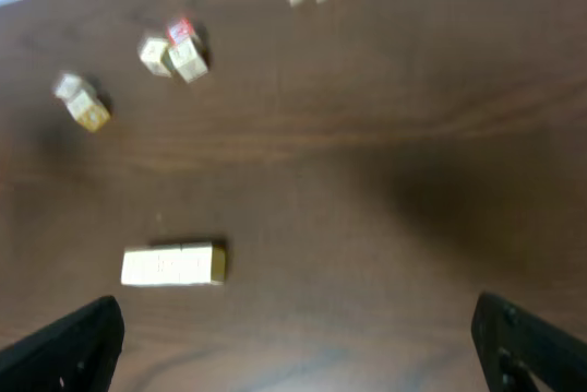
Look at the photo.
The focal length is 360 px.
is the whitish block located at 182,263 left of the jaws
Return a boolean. True
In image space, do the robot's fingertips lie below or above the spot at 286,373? Above
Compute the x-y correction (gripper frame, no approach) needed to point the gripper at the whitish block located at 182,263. Left: 9.6 cm / down: 11.4 cm
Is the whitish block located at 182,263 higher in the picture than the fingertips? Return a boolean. True
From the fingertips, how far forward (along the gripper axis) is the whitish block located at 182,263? ~18.7 cm
